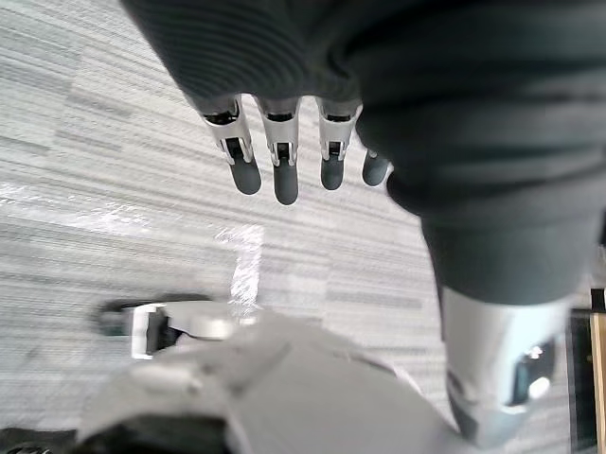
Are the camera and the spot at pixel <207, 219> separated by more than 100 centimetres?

no

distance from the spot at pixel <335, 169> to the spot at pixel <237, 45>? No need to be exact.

~11 centimetres

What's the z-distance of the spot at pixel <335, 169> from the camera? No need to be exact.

~17 centimetres

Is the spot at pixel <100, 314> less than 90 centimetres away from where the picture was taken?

yes

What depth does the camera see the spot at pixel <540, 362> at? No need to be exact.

~6 centimetres

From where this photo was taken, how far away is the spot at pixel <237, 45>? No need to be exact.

~7 centimetres

